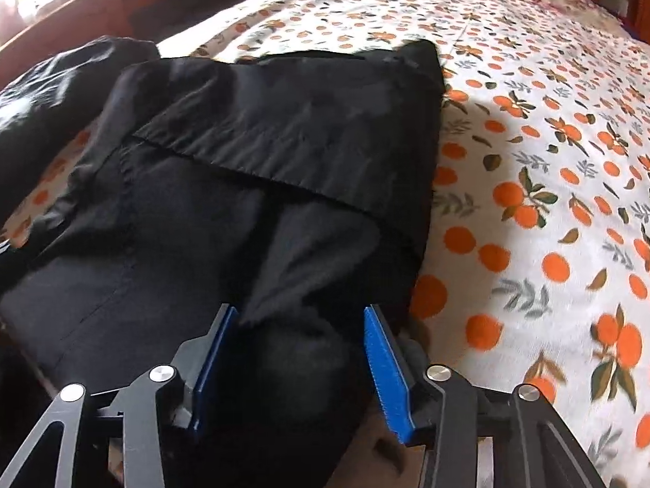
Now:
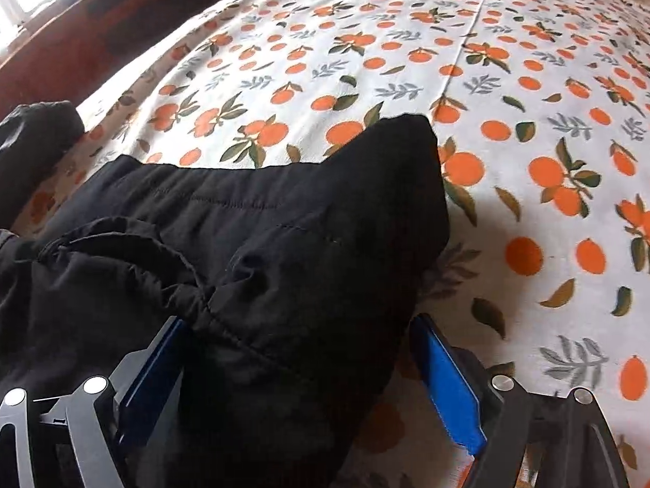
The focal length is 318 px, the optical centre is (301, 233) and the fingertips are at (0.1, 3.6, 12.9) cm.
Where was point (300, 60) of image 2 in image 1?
[347, 42]
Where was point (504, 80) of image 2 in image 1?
[479, 63]
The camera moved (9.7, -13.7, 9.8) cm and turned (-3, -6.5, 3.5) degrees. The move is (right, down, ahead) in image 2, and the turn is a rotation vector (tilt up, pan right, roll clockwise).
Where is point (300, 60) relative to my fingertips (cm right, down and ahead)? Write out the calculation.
In image 1: (347, 42)
Lens distortion: too large to triangulate
Depth ≈ 28.5 cm
Right of the camera ≈ -0.1 cm
Down from the camera ≈ -17.3 cm
From the fingertips = (right, down, depth) - fingertips = (-0.1, -17.3, 28.5) - (0.1, 3.6, 12.9) = (-0.2, -20.9, 15.6) cm
Between the fingers? no
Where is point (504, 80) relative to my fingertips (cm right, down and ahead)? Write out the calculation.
In image 1: (479, 63)
Lens distortion: too large to triangulate
Depth ≈ 19.4 cm
Right of the camera ≈ 16.3 cm
Down from the camera ≈ -12.3 cm
From the fingertips = (right, down, depth) - fingertips = (16.3, -12.3, 19.4) - (0.1, 3.6, 12.9) = (16.2, -15.9, 6.5) cm
Between the fingers? no
